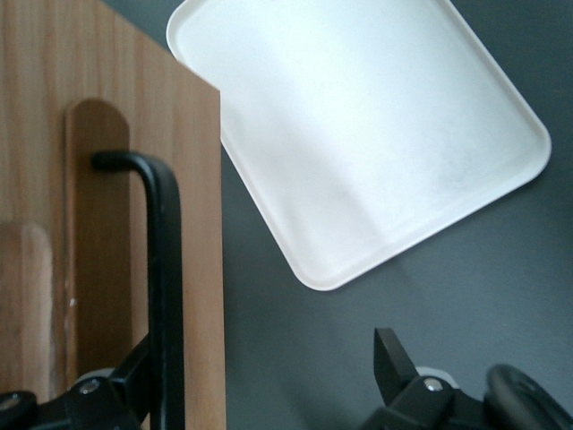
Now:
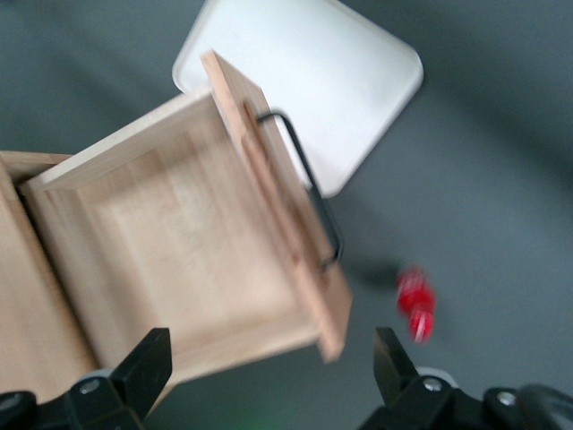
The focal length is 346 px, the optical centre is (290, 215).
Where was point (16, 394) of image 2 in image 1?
on the gripper
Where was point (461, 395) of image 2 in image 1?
on the gripper
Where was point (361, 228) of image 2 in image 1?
[350, 363]
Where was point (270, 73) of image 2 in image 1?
[310, 76]
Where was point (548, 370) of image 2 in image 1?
out of view
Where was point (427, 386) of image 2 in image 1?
on the gripper
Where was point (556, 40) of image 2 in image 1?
out of view
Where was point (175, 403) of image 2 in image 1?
out of view
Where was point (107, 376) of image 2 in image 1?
on the gripper
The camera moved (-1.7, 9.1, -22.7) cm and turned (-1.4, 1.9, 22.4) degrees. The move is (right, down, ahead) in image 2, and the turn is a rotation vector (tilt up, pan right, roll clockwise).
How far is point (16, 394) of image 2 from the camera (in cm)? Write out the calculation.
Match in image 1: it moves with the camera, so can't triangulate
Depth ≈ 9.6 cm
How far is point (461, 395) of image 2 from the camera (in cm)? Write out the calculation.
Match in image 1: it moves with the camera, so can't triangulate
Depth ≈ 9.6 cm
